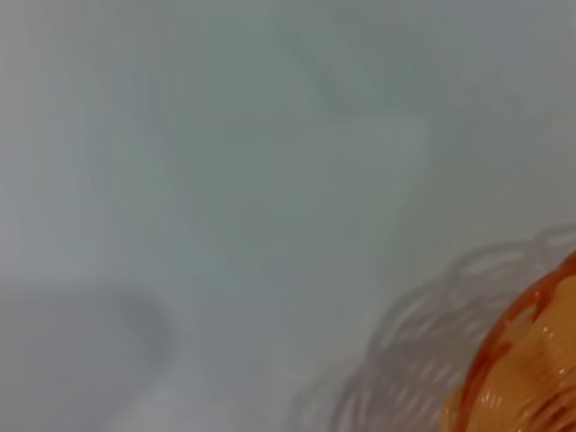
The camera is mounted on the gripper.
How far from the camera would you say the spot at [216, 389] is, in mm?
221
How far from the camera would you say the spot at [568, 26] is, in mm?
296
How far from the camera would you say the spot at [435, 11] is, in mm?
284
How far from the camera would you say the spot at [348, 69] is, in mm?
267
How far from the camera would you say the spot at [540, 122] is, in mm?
278
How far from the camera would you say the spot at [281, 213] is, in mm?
244
